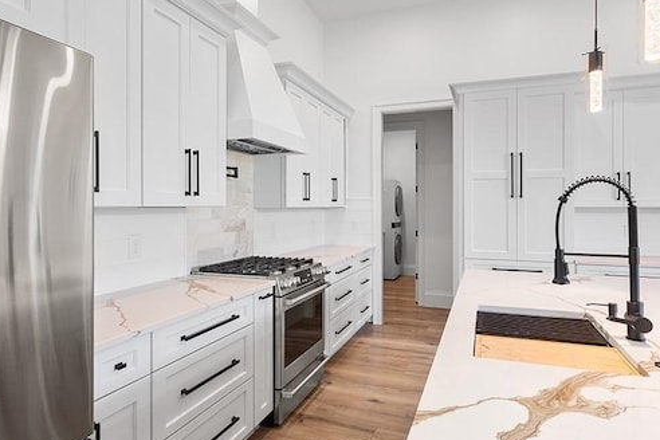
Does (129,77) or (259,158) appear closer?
(129,77)

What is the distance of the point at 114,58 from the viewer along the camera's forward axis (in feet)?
6.22

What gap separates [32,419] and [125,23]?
1.66m

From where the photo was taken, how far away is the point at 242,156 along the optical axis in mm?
3394

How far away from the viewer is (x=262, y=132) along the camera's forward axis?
2730mm

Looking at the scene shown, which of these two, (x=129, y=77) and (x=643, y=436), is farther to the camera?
(x=129, y=77)

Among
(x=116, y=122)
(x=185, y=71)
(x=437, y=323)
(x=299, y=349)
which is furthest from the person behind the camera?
(x=437, y=323)

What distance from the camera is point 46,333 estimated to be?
106 centimetres

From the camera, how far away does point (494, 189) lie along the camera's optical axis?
160 inches

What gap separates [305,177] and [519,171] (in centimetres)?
194

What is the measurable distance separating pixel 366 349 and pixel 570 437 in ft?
11.3

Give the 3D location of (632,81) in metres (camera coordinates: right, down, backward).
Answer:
(2.64, -1.21, -3.80)

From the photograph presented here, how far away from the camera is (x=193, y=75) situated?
2414mm

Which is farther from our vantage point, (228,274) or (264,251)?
(264,251)

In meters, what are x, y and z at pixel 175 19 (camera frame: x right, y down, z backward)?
(-0.81, -1.05, -2.26)

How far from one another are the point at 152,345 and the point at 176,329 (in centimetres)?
14

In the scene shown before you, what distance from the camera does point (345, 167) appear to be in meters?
4.95

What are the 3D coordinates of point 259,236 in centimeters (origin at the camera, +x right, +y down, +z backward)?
(-59, 14, -367)

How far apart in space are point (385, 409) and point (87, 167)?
2.46 meters

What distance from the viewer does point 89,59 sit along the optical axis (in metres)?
1.18

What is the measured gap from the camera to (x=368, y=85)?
5.00 metres

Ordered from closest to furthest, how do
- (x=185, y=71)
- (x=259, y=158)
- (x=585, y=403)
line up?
(x=585, y=403) < (x=185, y=71) < (x=259, y=158)

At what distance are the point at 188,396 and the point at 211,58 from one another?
6.07 feet
